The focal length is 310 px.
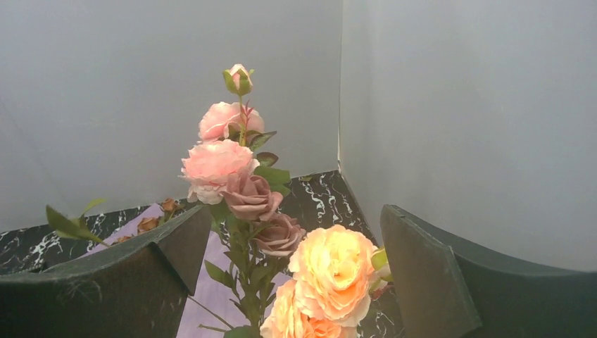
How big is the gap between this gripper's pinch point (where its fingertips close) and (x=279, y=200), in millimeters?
138

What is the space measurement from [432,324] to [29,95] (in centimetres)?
89.1

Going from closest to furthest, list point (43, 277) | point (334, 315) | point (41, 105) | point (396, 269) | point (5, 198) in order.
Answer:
point (43, 277) < point (396, 269) < point (334, 315) < point (41, 105) < point (5, 198)

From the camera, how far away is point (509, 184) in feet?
0.970

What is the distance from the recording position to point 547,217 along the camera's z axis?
0.262 metres

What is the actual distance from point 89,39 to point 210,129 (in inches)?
20.56

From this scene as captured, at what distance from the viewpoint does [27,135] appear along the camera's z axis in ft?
2.362

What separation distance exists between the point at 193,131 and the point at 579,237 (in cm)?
77.8

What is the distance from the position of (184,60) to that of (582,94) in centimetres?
70.6

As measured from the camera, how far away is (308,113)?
85.8cm

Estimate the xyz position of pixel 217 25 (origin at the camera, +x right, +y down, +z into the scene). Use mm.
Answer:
(-183, -327, 677)

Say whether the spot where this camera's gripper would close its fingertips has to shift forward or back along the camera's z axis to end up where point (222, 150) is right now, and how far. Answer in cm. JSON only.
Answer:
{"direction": "forward", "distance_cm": 14.6}

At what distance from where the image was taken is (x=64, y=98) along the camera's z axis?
69.1cm

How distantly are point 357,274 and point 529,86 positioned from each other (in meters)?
0.214

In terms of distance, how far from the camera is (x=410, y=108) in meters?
0.459

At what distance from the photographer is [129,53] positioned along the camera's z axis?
66.9 cm

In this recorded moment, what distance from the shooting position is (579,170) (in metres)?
0.230

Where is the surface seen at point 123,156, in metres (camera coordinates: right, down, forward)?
(-0.467, -0.042, 0.807)

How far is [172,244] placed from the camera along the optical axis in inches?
4.13

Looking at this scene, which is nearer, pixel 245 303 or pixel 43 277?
pixel 43 277

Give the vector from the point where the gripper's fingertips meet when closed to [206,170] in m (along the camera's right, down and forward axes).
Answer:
(-0.083, -0.021, 0.132)

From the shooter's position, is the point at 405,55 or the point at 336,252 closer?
the point at 336,252

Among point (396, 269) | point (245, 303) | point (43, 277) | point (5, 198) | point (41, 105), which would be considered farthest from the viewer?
point (5, 198)

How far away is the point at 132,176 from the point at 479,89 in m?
0.848

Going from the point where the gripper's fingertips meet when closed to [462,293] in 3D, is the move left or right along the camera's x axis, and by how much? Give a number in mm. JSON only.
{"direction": "right", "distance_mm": 43}

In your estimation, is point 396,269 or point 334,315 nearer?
point 396,269

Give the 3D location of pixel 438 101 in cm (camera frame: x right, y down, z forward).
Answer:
(17.7, -8.9, 38.4)
